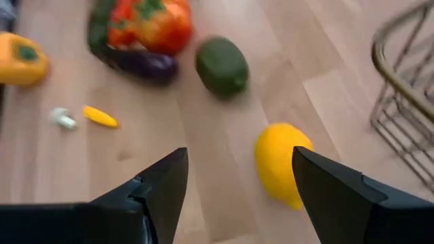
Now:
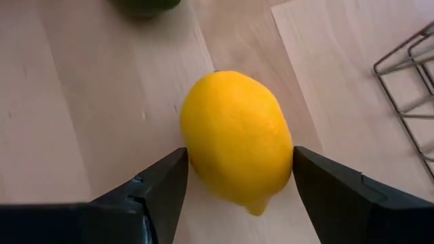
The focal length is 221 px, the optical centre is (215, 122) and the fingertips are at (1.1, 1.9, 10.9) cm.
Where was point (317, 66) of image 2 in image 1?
[338, 117]
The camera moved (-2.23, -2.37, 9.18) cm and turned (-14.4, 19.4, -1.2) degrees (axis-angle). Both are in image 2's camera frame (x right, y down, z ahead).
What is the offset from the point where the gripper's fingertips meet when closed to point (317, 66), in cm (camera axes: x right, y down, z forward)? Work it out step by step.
Same point in image 1: (338, 117)
Lens distortion: small
Corrected for the turn = (338, 117) rotated by (14.4, -19.4, 1.2) degrees = (256, 65)
Shift in x = 256 - 317 = -61 px
Pixels from centre = 256 - 215 = 41 px
Depth = (focal length · move right - pixels from centre · move ahead) / shift = (221 · (-2.23) - 41 · 9.18) / (-61) = (-492.83 - 376.38) / (-61) = -869.21 / (-61) = 14.2 cm
Right of the camera = (x - centre x) · depth / focal length = (317 - 215) · 14.2 / 221 = 6.6 cm
Down from the camera = (y - centre y) · depth / focal length = (66 - 122) · 14.2 / 221 = -3.6 cm
From the fingertips = (right, down, depth) - fingertips = (6.6, -3.6, 14.2) - (1.1, 1.9, 10.9) = (5.5, -5.5, 3.3) cm
Between the fingers? no
